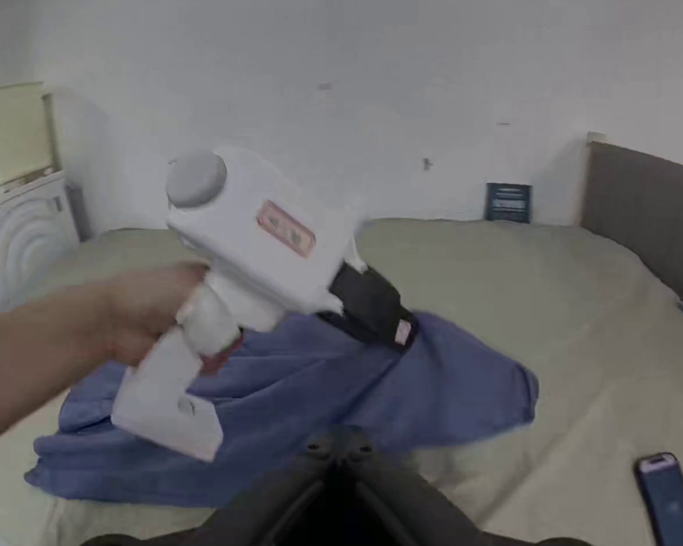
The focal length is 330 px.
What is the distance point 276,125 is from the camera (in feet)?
3.537

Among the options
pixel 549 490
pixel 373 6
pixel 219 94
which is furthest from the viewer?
pixel 219 94

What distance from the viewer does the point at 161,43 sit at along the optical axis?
963 millimetres

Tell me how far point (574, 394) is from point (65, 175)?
2073mm

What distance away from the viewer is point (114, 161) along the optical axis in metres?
1.204

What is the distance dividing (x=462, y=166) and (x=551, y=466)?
994 mm

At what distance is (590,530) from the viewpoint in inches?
7.86

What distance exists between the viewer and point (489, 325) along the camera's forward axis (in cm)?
51.7

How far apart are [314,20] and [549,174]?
0.980m

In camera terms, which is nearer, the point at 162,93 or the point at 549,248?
the point at 549,248

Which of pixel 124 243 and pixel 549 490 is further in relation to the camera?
pixel 124 243

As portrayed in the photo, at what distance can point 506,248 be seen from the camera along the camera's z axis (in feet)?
2.651

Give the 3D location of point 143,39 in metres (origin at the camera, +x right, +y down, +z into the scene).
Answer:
(-0.795, -0.946, 0.955)

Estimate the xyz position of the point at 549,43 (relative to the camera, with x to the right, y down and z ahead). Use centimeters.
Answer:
(70.6, -79.7, 80.3)

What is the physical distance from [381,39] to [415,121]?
0.305 meters

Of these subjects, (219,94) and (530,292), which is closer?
(530,292)

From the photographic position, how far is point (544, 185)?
3.387ft

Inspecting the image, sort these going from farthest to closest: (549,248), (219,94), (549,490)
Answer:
(219,94) > (549,248) > (549,490)

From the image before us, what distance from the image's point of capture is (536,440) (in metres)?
0.314

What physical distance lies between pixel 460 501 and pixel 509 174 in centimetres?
108.1

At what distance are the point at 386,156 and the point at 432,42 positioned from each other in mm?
429

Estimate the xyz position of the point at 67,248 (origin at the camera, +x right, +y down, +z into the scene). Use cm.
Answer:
(-126.0, -12.5, 118.0)

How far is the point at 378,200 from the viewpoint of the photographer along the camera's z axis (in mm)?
1150
